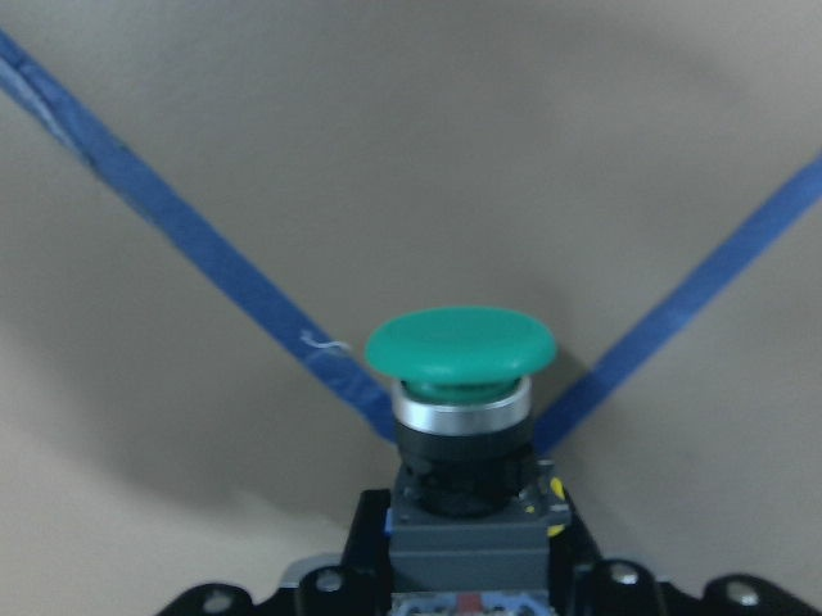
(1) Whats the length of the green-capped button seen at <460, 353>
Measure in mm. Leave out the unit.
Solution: 42
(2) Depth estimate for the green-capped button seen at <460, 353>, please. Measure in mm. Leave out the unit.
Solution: 126
